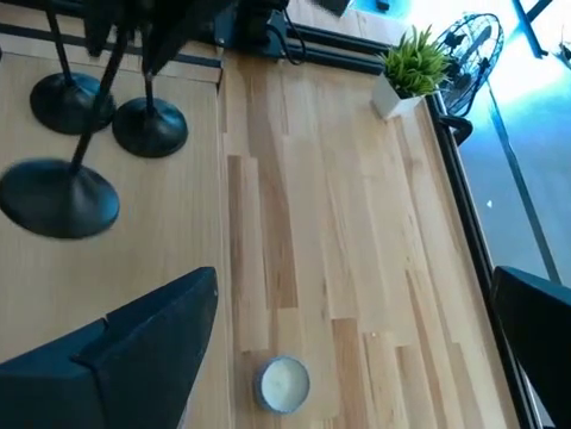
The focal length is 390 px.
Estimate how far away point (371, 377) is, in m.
0.515
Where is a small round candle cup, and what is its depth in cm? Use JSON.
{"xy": [283, 381], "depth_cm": 44.7}
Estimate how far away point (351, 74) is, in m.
0.753
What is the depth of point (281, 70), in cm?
68.9
